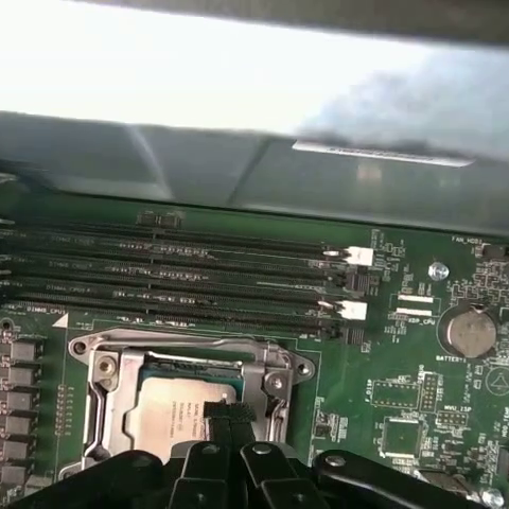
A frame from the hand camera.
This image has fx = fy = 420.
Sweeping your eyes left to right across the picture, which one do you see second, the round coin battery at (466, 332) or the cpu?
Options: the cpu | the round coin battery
the round coin battery
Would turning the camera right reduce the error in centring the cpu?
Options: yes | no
no
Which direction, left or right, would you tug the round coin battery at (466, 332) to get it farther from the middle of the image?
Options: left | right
right
